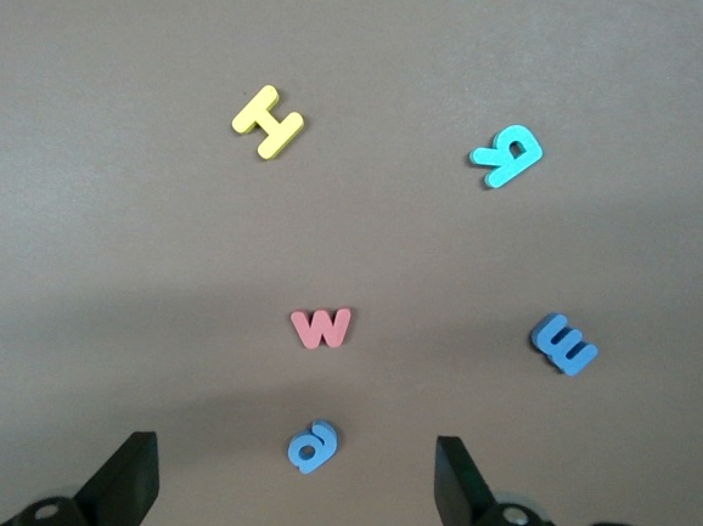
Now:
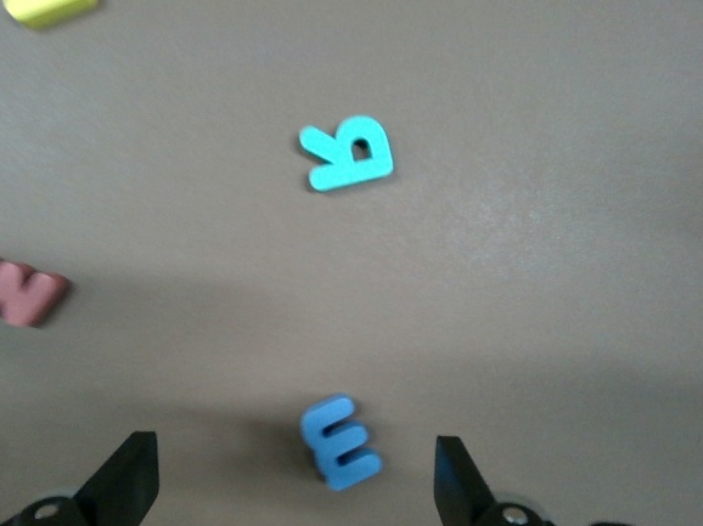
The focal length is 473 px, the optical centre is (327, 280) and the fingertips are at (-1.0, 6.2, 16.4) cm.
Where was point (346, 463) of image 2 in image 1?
[573, 356]
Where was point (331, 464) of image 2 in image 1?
[564, 359]
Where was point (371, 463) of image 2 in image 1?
[590, 350]
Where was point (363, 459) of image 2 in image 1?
[584, 349]
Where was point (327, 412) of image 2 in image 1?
[551, 327]
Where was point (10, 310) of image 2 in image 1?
[329, 338]
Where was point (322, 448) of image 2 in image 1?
[555, 351]
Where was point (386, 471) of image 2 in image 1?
[601, 353]
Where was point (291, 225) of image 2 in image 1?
[483, 216]
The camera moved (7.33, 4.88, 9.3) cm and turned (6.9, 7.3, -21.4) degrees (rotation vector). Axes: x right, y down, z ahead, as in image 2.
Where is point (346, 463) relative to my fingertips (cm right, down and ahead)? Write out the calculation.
Same point in image 1: (573, 356)
Lens distortion: small
Corrected for the turn = (573, 356) rotated by (-6.9, -7.3, 21.4) degrees = (456, 483)
Parallax in x = 456 - 346 = 110 px
Pixels from centre = 456 - 327 = 129 px
Depth = (focal length · move right - pixels from centre · move ahead) / parallax = (473 · 7.33 - 129 · 9.3) / 110 = (3467.09 - 1199.7) / 110 = 2267.39 / 110 = 20.6 cm
Right of the camera = (x - centre x) · depth / focal length = (346 - 327) · 20.6 / 473 = 0.8 cm
Down from the camera = (y - centre y) · depth / focal length = (463 - 280) · 20.6 / 473 = 8.0 cm
Offset = (right, down, depth) - fingertips = (0.8, 8.0, 20.6) - (-1.0, 6.2, 16.4) = (1.8, 1.8, 4.2) cm
Between the fingers? no
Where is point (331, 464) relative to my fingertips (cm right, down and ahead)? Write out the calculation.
Same point in image 1: (564, 359)
Lens distortion: small
Corrected for the turn = (564, 359) rotated by (-6.9, -7.3, 21.4) degrees = (447, 483)
Parallax in x = 447 - 331 = 116 px
Pixels from centre = 447 - 327 = 120 px
Depth = (focal length · move right - pixels from centre · move ahead) / parallax = (473 · 7.33 - 120 · 9.3) / 116 = (3467.09 - 1116) / 116 = 2351.09 / 116 = 20.3 cm
Right of the camera = (x - centre x) · depth / focal length = (331 - 327) · 20.3 / 473 = 0.2 cm
Down from the camera = (y - centre y) · depth / focal length = (464 - 280) · 20.3 / 473 = 7.9 cm
Offset = (right, down, depth) - fingertips = (0.2, 7.9, 20.3) - (-1.0, 6.2, 16.4) = (1.2, 1.7, 3.9) cm
Between the fingers? no
